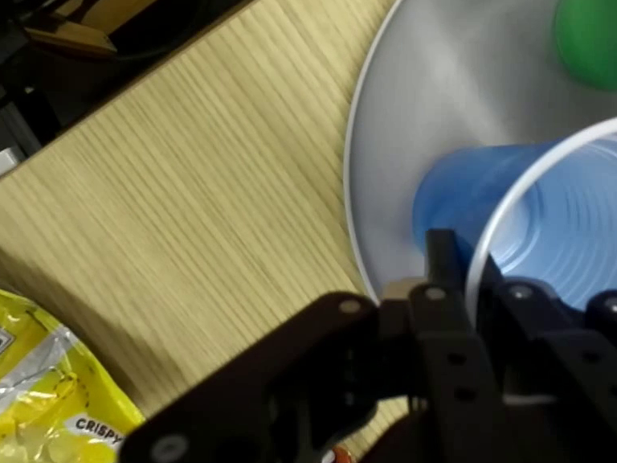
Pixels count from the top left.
Depth to the surface at [363, 313], please. I need it in inches. Reply in plain English. -> The surface at [363, 313] has a depth from the camera of 4.7 inches.
Depth to the surface at [491, 11], please. I need it in inches. Reply in plain English. -> The surface at [491, 11] has a depth from the camera of 10.4 inches.
Depth to the surface at [26, 332], please. I need it in inches. Reply in plain English. -> The surface at [26, 332] has a depth from the camera of 10.4 inches.
Depth to the surface at [1, 215], please. I need it in inches. Reply in plain English. -> The surface at [1, 215] has a depth from the camera of 11.0 inches.
Depth to the surface at [553, 456], please. I need it in inches. Reply in plain English. -> The surface at [553, 456] has a depth from the camera of 3.3 inches.
Depth to the surface at [492, 436], please. I need it in inches. Reply in plain English. -> The surface at [492, 436] has a depth from the camera of 3.1 inches.
